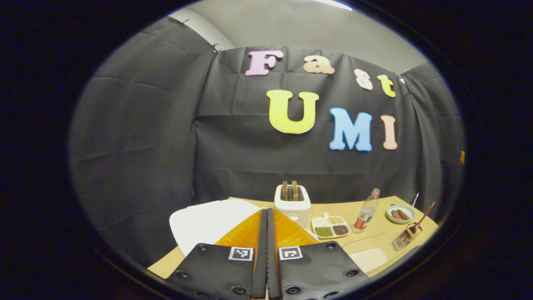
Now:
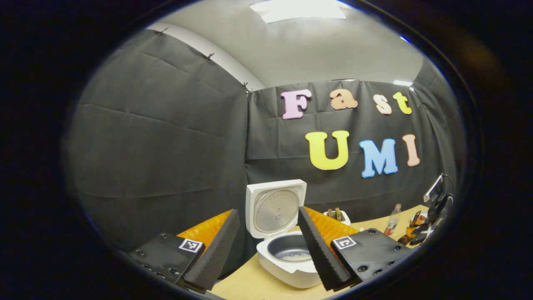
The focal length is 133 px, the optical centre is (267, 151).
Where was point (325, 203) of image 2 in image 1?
[283, 174]
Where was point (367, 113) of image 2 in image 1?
[344, 84]
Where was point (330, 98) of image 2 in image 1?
[303, 62]
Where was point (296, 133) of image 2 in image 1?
[257, 91]
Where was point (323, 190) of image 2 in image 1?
[282, 157]
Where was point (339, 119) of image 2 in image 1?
[310, 82]
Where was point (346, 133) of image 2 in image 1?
[316, 96]
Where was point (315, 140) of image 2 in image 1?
[277, 98]
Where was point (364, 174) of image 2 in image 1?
[332, 145]
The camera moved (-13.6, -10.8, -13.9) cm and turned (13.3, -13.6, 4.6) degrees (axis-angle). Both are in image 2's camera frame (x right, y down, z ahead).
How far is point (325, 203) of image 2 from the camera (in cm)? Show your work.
Match in image 1: (283, 174)
Lens distortion: too large to triangulate
Depth by eye: about 86.4 cm
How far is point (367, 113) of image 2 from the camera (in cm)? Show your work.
Match in image 1: (344, 84)
Lens distortion: too large to triangulate
Depth by eye: about 86.8 cm
